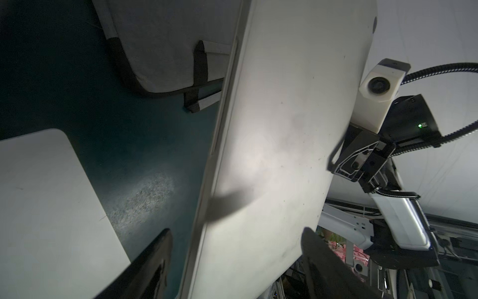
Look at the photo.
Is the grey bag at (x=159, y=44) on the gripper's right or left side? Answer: Left
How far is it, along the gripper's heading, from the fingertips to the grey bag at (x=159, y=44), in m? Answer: About 0.220m
